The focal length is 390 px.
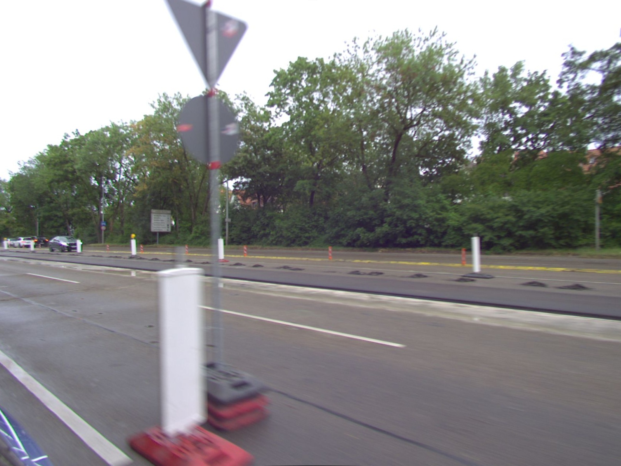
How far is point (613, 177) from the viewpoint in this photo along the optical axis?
22021mm

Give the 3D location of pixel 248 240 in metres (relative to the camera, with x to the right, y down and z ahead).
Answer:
(-6.13, 0.74, 38.32)

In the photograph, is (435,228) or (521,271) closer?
(521,271)

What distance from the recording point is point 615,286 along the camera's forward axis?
9.63 metres

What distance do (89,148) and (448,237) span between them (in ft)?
146

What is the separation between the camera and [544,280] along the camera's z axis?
11226 millimetres

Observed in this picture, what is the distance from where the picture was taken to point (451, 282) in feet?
36.5

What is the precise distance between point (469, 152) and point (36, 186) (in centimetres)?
7163

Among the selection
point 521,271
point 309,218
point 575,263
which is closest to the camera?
point 521,271

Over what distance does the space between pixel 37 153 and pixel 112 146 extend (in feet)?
125

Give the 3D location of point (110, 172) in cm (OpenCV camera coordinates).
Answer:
(-2630, -770, 5123)

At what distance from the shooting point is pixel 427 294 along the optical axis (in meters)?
9.12

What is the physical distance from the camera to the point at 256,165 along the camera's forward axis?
35083mm

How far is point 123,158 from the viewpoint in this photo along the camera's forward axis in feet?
153

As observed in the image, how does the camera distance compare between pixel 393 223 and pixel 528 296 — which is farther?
pixel 393 223

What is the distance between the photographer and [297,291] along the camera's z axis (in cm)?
1054

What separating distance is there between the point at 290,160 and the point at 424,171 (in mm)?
12972

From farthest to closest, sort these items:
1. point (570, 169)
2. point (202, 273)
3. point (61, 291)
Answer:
point (570, 169), point (202, 273), point (61, 291)

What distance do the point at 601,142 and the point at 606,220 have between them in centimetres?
517

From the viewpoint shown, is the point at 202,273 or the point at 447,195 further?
the point at 447,195

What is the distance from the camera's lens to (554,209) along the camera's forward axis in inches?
798

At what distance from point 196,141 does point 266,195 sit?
113 feet

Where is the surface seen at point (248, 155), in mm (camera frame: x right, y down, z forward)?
(-5222, -6334, 32696)
